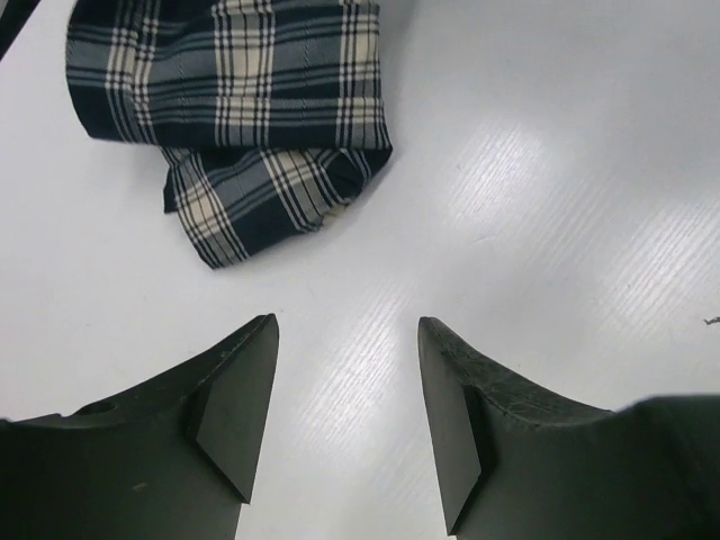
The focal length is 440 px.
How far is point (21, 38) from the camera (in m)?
0.42
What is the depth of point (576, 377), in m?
0.30
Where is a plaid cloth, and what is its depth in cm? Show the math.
Pixel: (253, 92)
Endpoints: (89, 133), (387, 133)
Apparent span = 387 - 89 = 298 px
Actual span ≈ 22.3 cm
Distance = focal length × actual span / apparent span = 440 × 22.3 / 298 = 32.9 cm
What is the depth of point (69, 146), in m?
0.40
